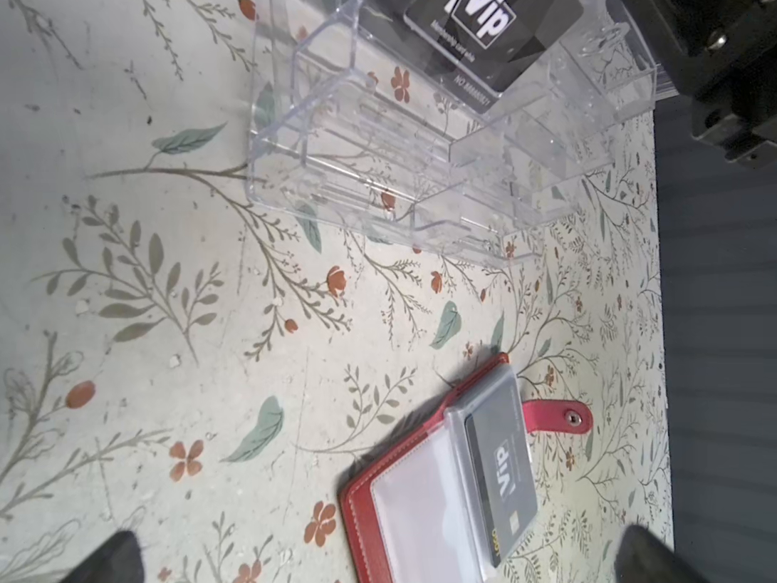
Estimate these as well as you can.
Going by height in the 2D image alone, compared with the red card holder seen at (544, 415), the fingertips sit lower.
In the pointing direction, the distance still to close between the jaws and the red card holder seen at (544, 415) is 18.5 centimeters.
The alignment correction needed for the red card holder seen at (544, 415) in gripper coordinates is 11.2 centimeters right and 13.2 centimeters down.
